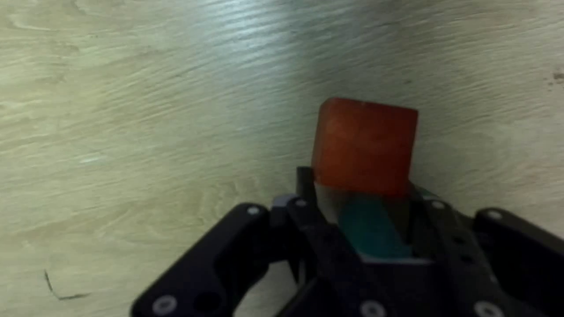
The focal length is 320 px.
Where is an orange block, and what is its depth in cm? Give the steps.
Pixel: (365, 137)
Edges: (357, 191), (371, 102)
Size in pixels = sqrt((371 - 357)^2 + (191 - 102)^2) = 90 px
True size ≈ 4.2 cm
Depth = focal length * true size / size in pixels = 320 * 4.2 / 90 = 14.9 cm
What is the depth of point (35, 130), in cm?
24.4
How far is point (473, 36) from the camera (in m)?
0.234
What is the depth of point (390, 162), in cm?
15.1
